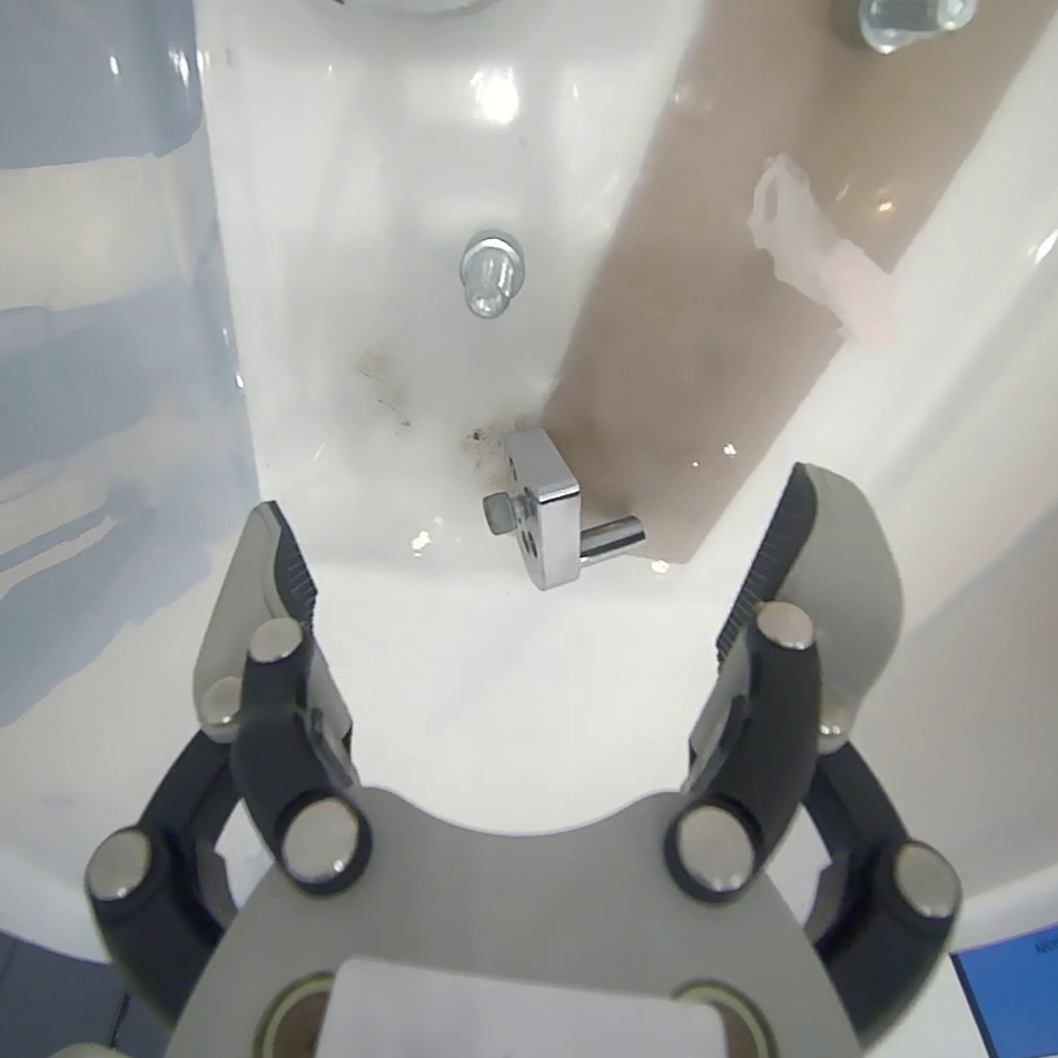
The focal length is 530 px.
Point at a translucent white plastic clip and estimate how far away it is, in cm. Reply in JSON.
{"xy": [817, 256], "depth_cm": 10.9}
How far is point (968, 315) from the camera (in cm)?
12.0
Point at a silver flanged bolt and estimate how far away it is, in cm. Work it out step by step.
Position in the image: (488, 272)
Edge pixels: (482, 237), (503, 313)
Apparent size = sqrt((503 - 482)^2 + (313 - 237)^2) = 79 px
Real size ≈ 1.6 cm
Depth = focal length * real size / apparent size = 530 * 1.6 / 79 = 10.7 cm
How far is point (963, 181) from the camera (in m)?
0.100
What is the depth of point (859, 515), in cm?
9.3
